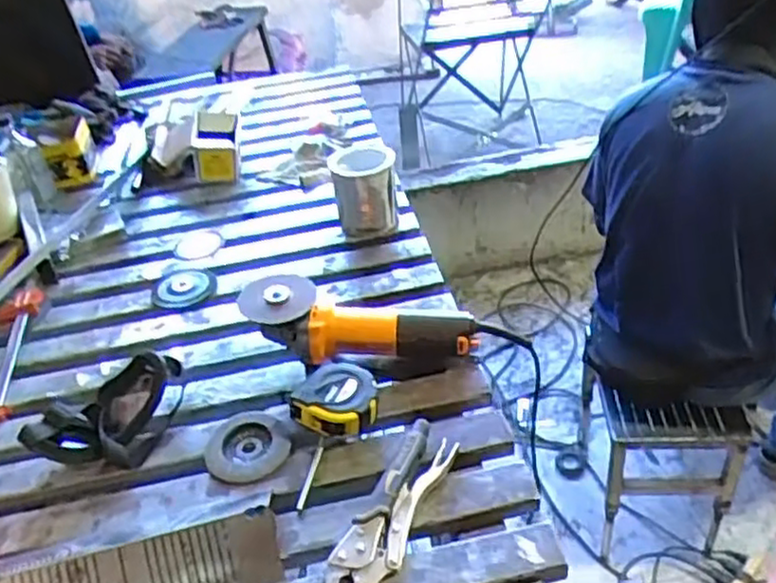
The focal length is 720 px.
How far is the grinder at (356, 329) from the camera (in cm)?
89.2
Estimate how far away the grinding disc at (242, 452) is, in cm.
80.3
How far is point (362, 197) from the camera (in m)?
1.091
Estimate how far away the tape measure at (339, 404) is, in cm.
81.5
